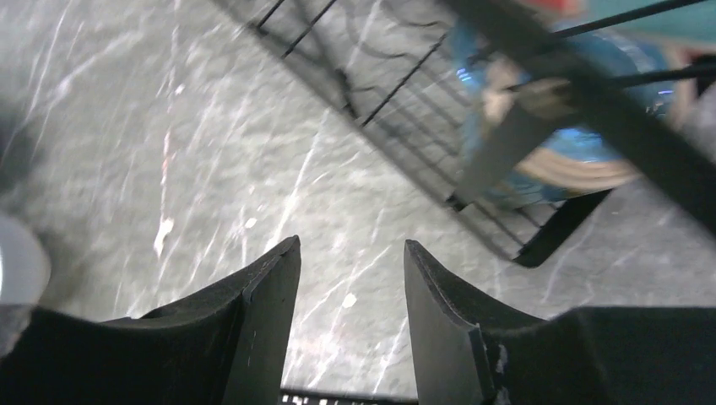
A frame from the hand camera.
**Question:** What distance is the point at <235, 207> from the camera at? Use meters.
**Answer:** Roughly 0.317 meters

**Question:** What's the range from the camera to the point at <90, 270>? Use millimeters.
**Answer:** Roughly 331 millimeters

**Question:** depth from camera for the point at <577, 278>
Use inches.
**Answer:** Roughly 10.9 inches

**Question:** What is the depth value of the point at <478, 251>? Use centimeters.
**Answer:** Roughly 28.8 centimeters

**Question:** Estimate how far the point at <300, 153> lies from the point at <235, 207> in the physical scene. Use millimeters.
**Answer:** Roughly 74 millimeters

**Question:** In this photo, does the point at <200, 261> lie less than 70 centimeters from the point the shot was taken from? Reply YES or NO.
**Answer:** YES

